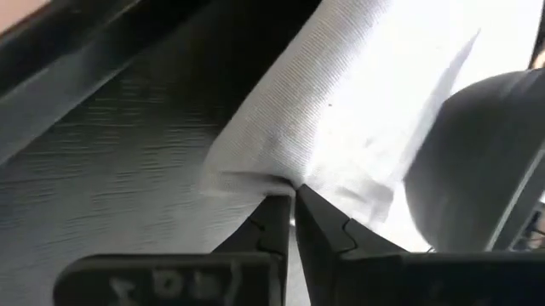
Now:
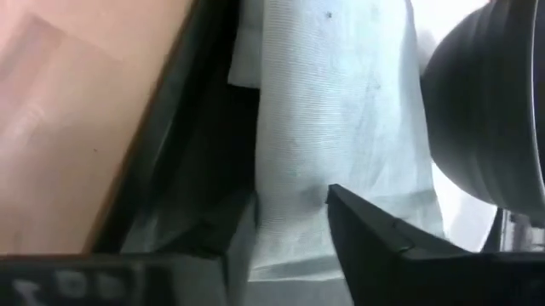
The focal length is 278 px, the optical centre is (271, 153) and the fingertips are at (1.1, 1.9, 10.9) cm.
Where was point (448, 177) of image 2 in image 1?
[408, 204]
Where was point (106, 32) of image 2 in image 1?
out of view
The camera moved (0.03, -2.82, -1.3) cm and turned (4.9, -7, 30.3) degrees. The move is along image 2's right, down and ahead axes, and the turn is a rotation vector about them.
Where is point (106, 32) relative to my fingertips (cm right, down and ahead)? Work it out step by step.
Match in image 1: out of view, so can't triangulate
Depth ≈ 10.3 cm
Right of the camera = (x - centre x) * depth / focal length = (106 - 271) * 10.3 / 278 = -6.1 cm
Down from the camera = (y - centre y) * depth / focal length = (32 - 153) * 10.3 / 278 = -4.5 cm
From the fingertips = (right, down, depth) - fingertips = (-6.1, -4.5, 10.3) - (1.1, 1.9, 10.9) = (-7.2, -6.4, -0.6) cm
Between the fingers? no
